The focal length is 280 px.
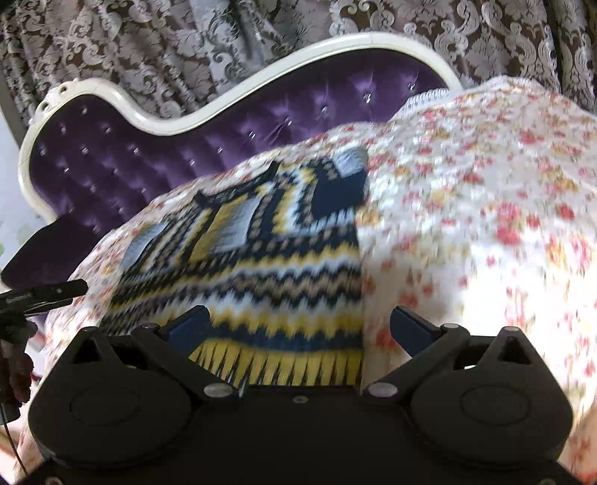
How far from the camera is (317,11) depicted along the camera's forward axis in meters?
0.423

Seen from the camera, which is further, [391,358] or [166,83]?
[166,83]

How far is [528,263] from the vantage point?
0.566 feet

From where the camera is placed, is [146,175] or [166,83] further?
[146,175]

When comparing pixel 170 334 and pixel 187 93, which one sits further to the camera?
pixel 187 93

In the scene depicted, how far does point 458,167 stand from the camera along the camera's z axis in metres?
0.288

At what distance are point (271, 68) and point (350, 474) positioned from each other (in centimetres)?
64.6

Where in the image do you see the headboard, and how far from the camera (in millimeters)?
[186, 149], 644 millimeters

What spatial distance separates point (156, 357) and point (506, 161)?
373 mm

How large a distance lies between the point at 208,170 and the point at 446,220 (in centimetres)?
58.9

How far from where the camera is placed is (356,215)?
29.7 centimetres

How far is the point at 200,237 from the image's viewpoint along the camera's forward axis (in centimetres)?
36.2

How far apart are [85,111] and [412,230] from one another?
88.5 centimetres

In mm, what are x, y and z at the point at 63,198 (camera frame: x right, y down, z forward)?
(-719, -144, 604)

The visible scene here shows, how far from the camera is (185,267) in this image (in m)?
0.326

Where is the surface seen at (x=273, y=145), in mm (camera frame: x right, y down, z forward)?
(-63, -222, 587)

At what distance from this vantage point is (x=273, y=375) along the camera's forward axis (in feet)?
0.638

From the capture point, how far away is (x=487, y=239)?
0.203 meters
